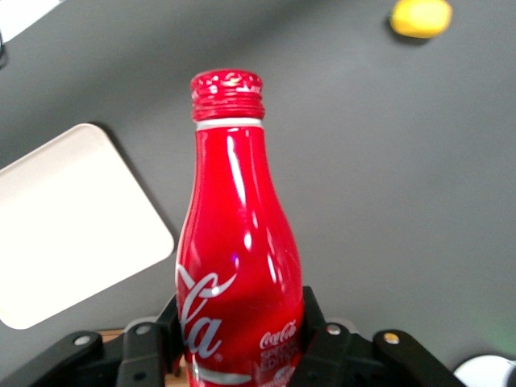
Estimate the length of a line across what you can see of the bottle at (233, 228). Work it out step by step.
Actual size ≈ 4.0 cm
Edges: (183, 228), (290, 228)
Size in pixels = 290 - 183 = 107 px
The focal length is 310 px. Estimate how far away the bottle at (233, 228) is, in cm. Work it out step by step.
Distance from the camera = focal length · actual size / size in pixels = 310 · 4.0 / 107 = 11.6 cm
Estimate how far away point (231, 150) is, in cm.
10.9
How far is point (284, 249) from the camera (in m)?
0.114
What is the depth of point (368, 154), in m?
0.521
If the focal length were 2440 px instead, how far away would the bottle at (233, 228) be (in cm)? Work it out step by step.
Distance from the camera = focal length · actual size / size in pixels = 2440 · 4.0 / 107 = 91.2 cm
